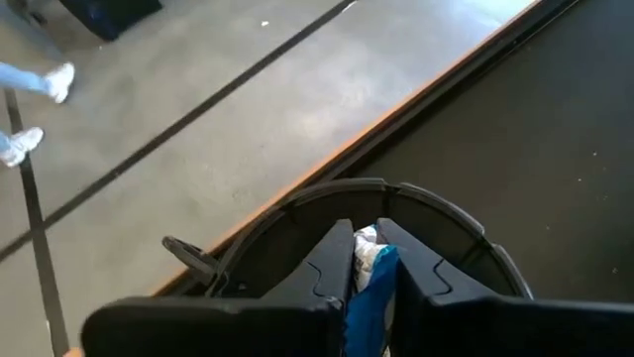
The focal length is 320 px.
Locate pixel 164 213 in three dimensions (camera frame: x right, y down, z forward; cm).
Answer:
(-69.5, 14.4, 143.0)

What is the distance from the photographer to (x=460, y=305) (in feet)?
0.18

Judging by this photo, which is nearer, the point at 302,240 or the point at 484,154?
the point at 302,240

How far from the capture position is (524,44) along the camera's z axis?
0.38 meters

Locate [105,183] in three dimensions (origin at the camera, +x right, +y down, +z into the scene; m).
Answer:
(-1.086, 0.012, 1.609)

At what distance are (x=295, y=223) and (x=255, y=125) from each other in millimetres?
1388

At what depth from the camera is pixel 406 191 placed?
0.604 feet

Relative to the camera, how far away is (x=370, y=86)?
57.74 inches

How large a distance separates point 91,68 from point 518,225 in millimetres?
2621

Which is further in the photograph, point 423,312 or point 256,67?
point 256,67

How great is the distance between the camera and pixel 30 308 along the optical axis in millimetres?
1384

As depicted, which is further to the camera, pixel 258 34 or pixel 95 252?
pixel 258 34

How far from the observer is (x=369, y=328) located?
8.0cm

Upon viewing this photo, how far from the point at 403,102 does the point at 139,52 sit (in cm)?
224.8

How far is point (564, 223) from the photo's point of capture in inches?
11.18

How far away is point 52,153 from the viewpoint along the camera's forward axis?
182.3 cm

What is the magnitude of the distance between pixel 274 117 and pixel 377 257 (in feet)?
4.89

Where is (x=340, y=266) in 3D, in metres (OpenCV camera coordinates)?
(0.005, 0.019, 0.072)

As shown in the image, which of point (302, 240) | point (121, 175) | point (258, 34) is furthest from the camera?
point (258, 34)

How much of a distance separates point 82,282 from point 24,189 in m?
0.80

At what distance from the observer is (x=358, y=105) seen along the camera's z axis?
4.702 feet

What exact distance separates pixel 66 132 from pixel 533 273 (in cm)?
236.0

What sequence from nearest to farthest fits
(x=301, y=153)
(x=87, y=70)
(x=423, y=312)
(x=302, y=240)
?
(x=423, y=312) → (x=302, y=240) → (x=301, y=153) → (x=87, y=70)
